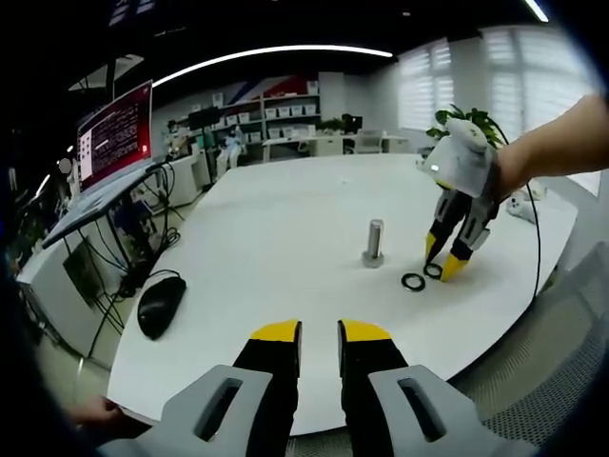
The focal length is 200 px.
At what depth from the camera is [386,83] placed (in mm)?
3850

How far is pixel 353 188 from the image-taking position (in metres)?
0.588

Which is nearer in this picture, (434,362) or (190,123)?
(434,362)

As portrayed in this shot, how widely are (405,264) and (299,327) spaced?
9.38 inches

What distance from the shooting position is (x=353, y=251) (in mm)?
324

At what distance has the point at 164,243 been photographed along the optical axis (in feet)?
1.190

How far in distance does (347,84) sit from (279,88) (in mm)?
1966

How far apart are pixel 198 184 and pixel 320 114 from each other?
3.745 meters

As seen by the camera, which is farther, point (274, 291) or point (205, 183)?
point (205, 183)

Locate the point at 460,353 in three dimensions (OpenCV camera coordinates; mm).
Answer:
(158, 132, 147)

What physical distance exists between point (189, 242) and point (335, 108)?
5875 mm

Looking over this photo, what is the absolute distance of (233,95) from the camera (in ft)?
14.552

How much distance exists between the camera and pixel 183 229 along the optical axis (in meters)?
0.438

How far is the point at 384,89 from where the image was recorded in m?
4.031

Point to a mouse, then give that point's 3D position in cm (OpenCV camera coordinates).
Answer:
(162, 304), at (-20.9, 9.8, 20.4)

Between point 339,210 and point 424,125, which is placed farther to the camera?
point 424,125

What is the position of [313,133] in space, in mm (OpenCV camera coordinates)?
(-28, -1709, 3228)

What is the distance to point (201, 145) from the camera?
346.8cm
